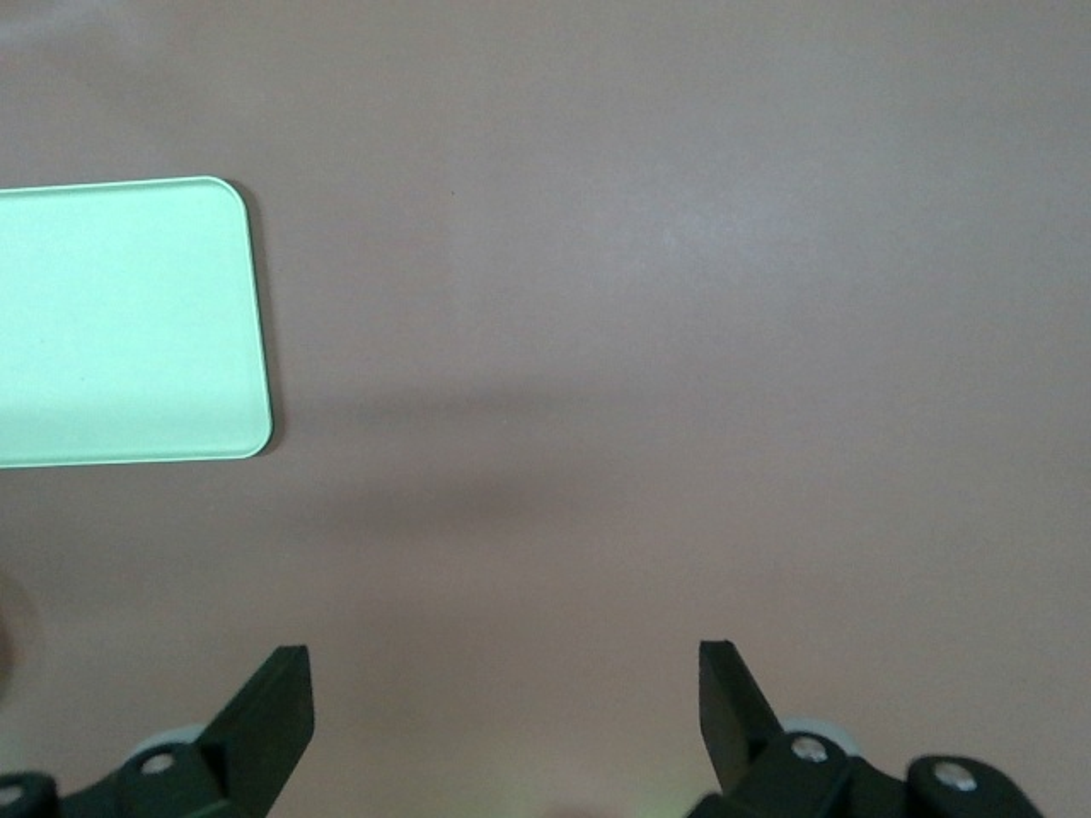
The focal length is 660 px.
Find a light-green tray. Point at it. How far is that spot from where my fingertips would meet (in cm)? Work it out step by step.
Where the fingertips would meet: pixel (506, 651), depth ≈ 16.4 cm
Light-green tray: pixel (133, 362), depth ≈ 64.1 cm
Ahead = object depth - fingertip depth = 64.1 - 16.4 = 47.7 cm
Right of the fingertips ≈ -39.7 cm
Down from the fingertips ≈ -10.8 cm
Straight-line distance = √(ahead² + right² + down²) = √(47.7² + (-39.7)² + (-10.8)²) = 63.0 cm
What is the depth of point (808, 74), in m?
0.563
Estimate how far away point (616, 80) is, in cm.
57.4
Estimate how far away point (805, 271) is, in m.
0.592
